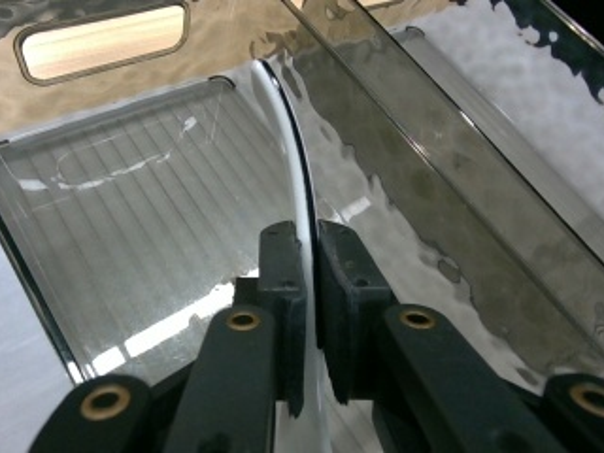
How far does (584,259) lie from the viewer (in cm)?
18.1

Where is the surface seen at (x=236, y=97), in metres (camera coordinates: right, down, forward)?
(-0.042, -0.084, 0.262)

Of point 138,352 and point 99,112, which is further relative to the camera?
point 99,112

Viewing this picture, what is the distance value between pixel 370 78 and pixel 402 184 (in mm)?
70

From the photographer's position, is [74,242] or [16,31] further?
[74,242]

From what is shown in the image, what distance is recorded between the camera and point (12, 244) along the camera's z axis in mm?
110

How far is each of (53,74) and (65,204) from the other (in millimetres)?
64

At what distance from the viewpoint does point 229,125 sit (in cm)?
25.0

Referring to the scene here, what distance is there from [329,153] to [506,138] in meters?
0.178

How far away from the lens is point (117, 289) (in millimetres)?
183

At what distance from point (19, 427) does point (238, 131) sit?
18.4 cm

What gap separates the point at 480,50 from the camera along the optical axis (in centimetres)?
33.1

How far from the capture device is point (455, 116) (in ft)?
0.658

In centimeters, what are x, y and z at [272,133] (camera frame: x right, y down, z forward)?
(-1.9, -5.9, 25.7)

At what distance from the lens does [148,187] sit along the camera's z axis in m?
0.214

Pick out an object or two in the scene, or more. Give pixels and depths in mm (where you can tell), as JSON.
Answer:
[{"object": "curved white utensil", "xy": [287, 133]}, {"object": "ribbed bin floor", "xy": [127, 216], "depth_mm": 202}]

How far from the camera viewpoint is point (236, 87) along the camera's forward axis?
0.867ft
